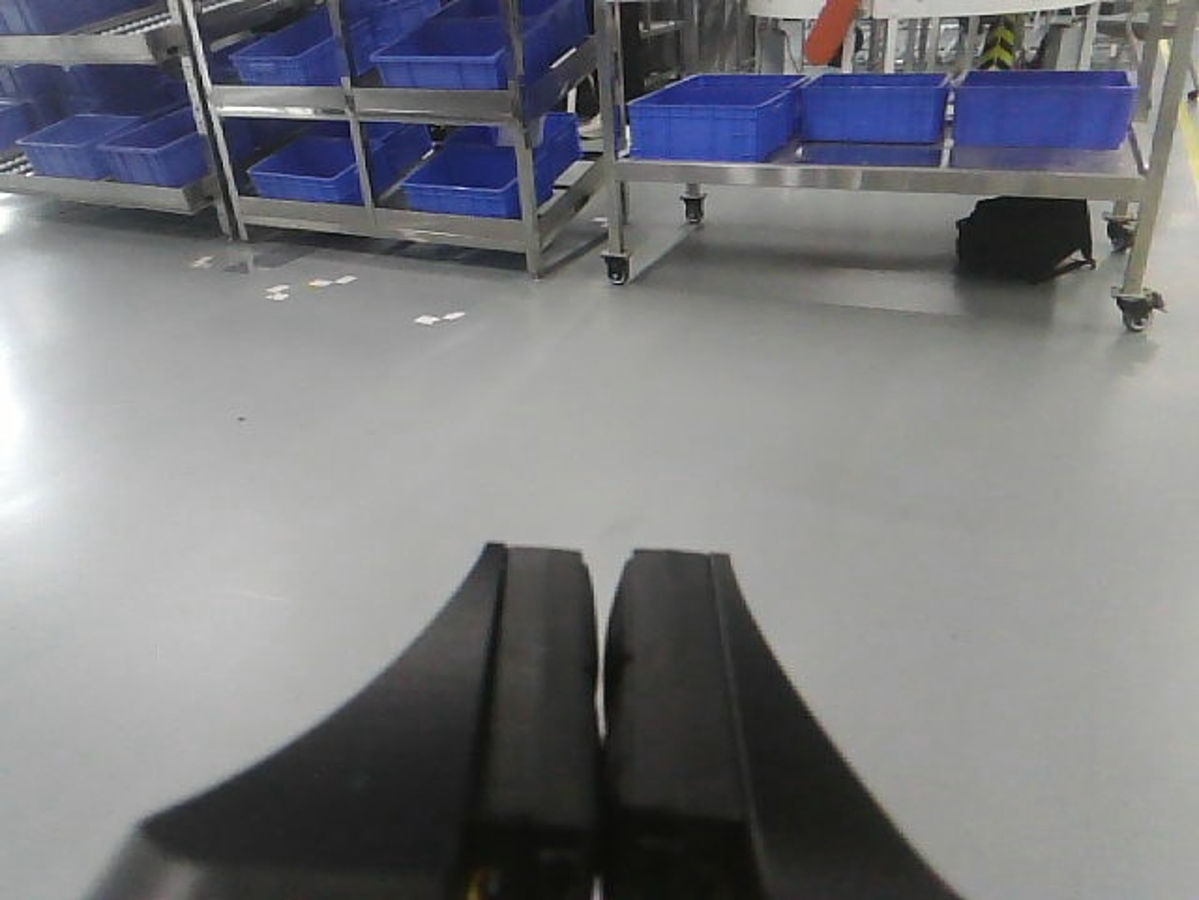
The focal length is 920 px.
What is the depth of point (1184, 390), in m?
1.976
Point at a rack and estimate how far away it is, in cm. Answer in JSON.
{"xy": [1126, 177], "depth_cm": 213.9}
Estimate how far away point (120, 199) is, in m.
3.482
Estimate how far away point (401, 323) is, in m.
2.609
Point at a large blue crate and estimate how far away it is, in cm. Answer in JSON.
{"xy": [709, 117], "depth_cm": 253.1}
